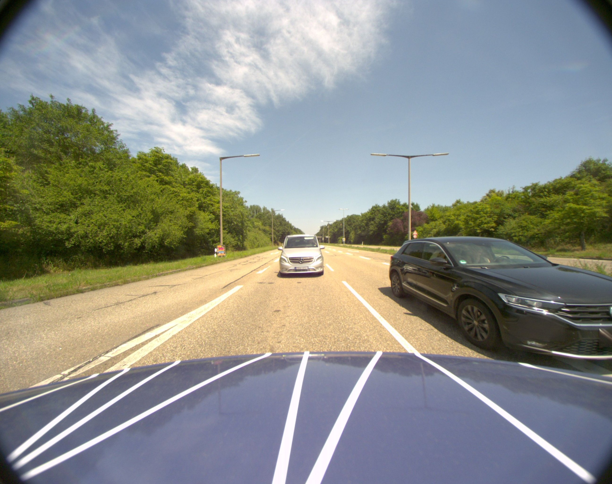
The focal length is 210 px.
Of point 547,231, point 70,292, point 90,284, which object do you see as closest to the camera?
point 70,292

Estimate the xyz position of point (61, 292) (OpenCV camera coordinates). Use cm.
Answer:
(-782, 152, 685)

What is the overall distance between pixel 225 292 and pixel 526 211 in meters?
37.1

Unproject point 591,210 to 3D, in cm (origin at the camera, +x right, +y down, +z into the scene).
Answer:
(2382, -281, 1798)

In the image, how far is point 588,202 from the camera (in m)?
18.4

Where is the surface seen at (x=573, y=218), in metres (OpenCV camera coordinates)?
(24.04, -2.35, 19.40)

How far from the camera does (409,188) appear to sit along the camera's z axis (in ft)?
62.2

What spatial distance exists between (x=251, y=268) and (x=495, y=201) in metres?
34.3

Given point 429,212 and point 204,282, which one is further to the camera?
point 429,212

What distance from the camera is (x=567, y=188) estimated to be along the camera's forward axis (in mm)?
23990

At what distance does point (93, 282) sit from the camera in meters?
7.89

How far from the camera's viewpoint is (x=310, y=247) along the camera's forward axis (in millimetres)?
10365

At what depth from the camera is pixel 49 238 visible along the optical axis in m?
11.3

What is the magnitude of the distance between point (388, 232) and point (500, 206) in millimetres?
32631

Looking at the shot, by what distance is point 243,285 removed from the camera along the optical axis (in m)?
8.28

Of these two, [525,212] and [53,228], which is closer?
[53,228]

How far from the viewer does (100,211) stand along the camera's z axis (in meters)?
12.7

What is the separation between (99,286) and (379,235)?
68.3 metres

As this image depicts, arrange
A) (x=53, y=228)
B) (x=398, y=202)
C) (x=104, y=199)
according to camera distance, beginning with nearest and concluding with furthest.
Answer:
(x=53, y=228) → (x=104, y=199) → (x=398, y=202)

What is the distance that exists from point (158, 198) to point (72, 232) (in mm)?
5437

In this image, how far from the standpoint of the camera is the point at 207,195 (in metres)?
25.3

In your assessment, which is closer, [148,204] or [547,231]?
[148,204]

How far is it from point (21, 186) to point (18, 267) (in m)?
4.37
